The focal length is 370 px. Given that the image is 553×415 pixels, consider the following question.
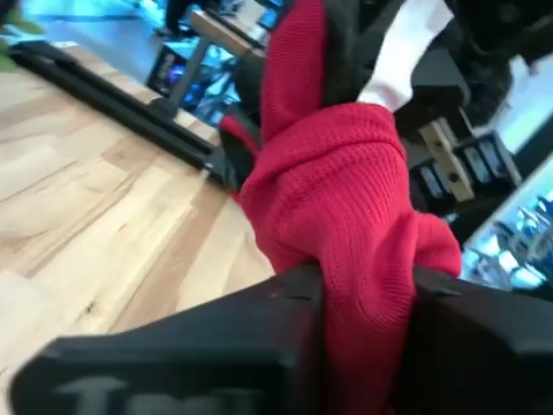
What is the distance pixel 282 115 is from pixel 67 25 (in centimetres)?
339.3

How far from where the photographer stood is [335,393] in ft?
0.258

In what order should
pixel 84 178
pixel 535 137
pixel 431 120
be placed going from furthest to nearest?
pixel 535 137
pixel 84 178
pixel 431 120

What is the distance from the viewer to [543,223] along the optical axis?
3743 millimetres

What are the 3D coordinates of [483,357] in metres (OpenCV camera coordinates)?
(0.027, 0.019, 0.045)

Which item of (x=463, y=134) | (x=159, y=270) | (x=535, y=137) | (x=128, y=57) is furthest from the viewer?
(x=128, y=57)

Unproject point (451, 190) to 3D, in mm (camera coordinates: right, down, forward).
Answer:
(100, -10, 205)

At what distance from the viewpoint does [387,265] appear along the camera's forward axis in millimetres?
80

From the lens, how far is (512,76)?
0.184 m

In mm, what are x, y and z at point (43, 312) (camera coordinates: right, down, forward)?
(-187, 85, 315)

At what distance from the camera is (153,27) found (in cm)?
384.2

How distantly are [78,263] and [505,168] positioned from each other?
364 mm

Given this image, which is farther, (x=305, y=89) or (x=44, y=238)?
(x=44, y=238)

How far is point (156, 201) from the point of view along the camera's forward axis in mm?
504

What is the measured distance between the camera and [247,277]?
47.8 centimetres

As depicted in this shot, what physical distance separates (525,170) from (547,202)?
13.825ft

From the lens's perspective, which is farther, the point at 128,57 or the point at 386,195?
the point at 128,57

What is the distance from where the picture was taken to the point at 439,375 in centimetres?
5.8

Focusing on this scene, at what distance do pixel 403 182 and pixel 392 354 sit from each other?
4.4 centimetres

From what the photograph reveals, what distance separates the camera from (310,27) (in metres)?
0.109

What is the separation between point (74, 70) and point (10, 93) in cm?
12.8

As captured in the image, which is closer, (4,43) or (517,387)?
(517,387)

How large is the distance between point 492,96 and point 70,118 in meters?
0.548
